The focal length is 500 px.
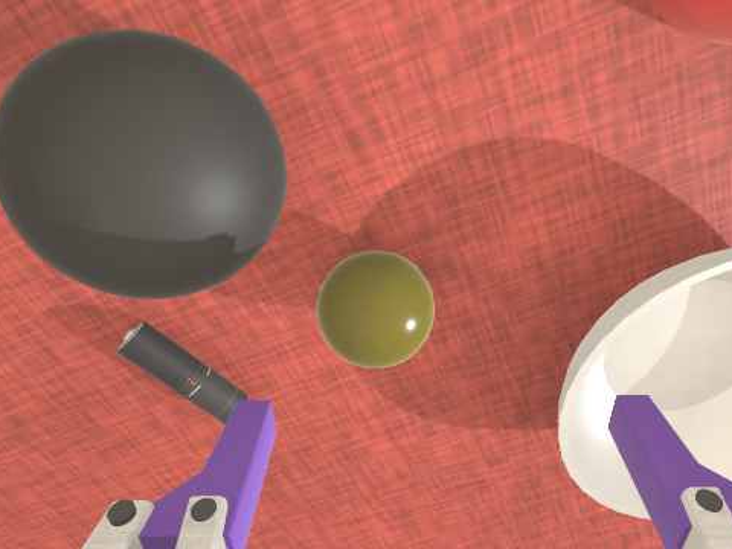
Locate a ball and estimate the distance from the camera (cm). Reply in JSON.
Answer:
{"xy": [375, 310], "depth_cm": 15.1}

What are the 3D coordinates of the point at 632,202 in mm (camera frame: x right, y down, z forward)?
(95, -26, 171)

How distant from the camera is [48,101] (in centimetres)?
10.4

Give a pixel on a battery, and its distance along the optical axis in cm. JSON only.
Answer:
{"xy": [180, 371], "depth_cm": 19.5}

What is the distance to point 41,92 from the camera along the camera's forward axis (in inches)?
4.15

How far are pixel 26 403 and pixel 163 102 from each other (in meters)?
0.175

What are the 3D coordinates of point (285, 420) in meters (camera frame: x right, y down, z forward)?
(-0.034, 0.064, 0.224)

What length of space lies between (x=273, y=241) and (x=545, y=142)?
0.326ft

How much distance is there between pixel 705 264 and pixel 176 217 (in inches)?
5.82

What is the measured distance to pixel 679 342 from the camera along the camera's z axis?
0.195m

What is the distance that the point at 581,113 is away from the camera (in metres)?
0.157

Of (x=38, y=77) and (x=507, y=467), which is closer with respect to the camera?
(x=38, y=77)

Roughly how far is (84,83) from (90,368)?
141 mm

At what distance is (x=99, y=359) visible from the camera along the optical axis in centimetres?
20.9

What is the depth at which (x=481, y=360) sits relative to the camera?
0.206 metres

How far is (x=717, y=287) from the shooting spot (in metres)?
0.182

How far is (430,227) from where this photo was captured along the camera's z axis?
17.8cm
